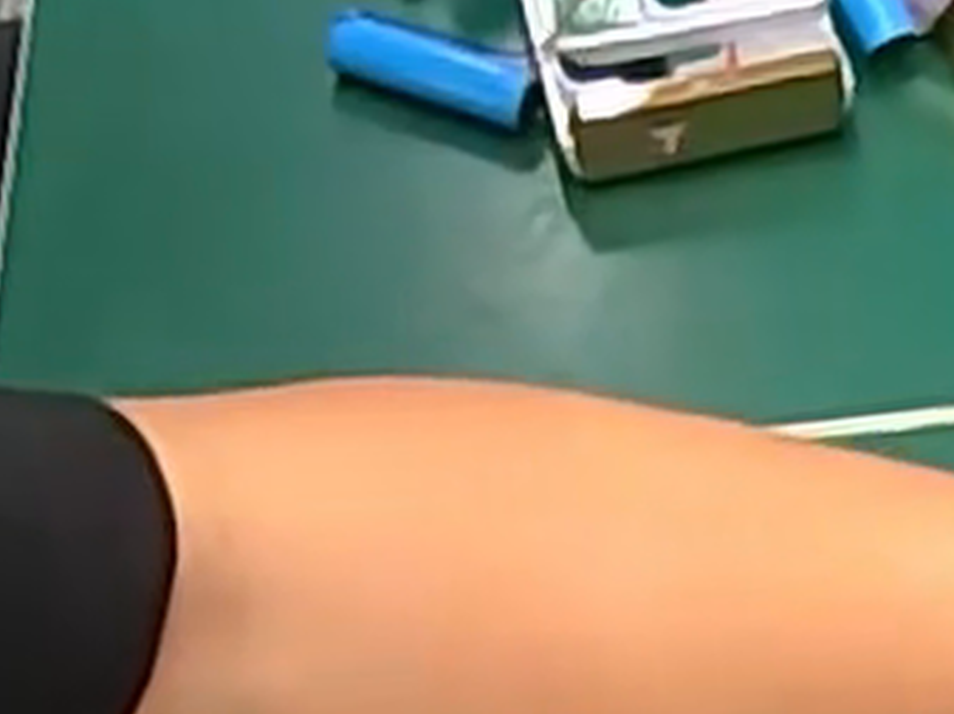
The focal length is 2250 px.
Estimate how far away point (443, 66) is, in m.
0.509
